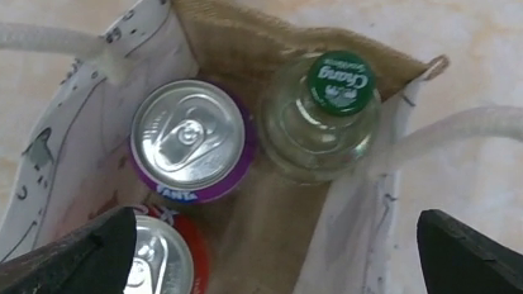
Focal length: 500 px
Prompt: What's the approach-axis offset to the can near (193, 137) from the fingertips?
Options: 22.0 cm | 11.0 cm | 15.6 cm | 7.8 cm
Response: 7.8 cm

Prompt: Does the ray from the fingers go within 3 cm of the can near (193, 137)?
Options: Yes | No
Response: No

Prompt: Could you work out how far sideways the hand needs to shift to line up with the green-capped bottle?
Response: right 1.5 cm

